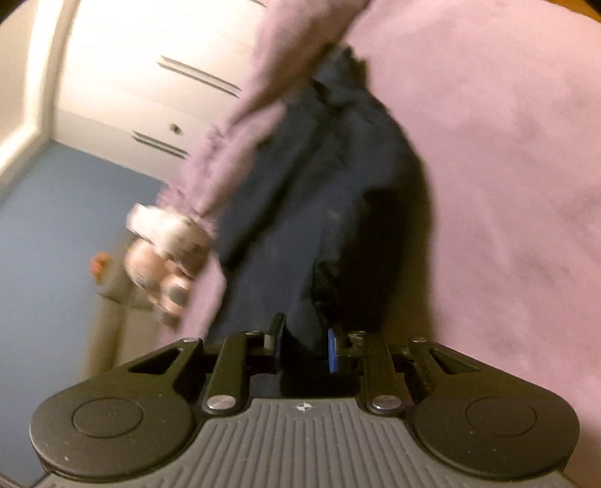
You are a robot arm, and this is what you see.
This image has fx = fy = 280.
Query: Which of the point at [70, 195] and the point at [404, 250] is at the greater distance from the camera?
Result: the point at [70, 195]
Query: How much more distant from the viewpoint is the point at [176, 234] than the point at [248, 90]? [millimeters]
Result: 281 mm
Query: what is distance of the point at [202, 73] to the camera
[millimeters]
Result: 1811 mm
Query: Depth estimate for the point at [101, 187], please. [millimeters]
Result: 2157 mm
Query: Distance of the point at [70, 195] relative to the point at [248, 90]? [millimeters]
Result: 2397 mm
